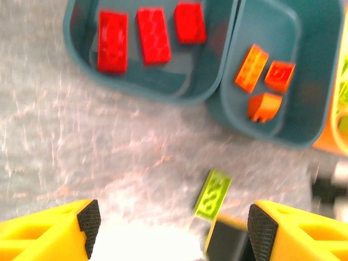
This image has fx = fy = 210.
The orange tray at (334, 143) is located 303 mm from the end effector's fingertips.
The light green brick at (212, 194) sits 213 mm from the gripper's fingertips.
